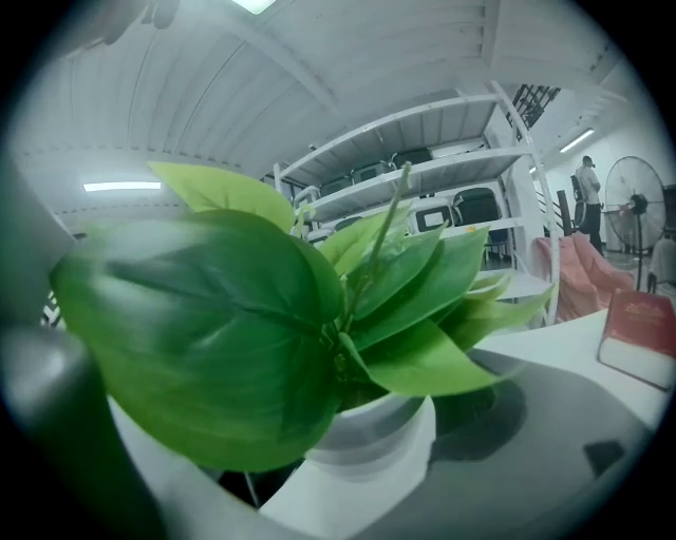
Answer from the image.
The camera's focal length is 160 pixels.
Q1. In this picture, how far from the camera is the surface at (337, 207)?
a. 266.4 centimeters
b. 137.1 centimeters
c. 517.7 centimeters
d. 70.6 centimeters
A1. b

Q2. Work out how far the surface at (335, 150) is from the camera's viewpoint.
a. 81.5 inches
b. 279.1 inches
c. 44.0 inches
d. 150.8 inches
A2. c

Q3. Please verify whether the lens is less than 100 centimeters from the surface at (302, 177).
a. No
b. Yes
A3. a

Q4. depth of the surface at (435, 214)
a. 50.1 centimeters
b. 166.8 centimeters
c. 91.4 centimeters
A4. c

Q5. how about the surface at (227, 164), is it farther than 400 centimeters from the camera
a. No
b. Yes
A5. a

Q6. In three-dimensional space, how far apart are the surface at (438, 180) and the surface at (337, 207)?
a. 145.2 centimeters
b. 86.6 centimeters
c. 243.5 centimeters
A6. b

